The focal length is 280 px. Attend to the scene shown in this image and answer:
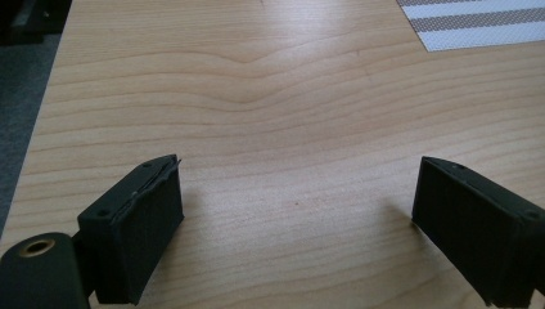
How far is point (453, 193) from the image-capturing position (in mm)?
74

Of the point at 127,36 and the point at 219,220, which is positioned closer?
the point at 219,220

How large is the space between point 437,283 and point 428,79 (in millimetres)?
92

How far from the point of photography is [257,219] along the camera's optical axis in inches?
3.96

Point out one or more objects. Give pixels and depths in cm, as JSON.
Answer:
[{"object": "placemat", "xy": [474, 22], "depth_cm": 15.3}]

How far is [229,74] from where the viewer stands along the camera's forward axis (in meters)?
0.133

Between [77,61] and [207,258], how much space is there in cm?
11.7

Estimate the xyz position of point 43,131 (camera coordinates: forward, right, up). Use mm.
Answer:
(116, -97, 10)

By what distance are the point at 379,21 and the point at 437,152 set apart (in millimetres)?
83

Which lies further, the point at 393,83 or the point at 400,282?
the point at 393,83

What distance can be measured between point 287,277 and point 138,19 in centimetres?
15.0

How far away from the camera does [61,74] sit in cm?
13.1

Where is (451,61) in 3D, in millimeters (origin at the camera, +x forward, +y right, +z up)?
(139, 90, 47)

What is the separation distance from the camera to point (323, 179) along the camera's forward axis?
0.356ft

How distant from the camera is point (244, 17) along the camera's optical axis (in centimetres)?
15.3

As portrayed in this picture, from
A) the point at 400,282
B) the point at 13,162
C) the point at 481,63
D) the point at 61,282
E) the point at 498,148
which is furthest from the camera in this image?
the point at 13,162

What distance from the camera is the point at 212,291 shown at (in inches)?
3.53

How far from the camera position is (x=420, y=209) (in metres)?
0.087
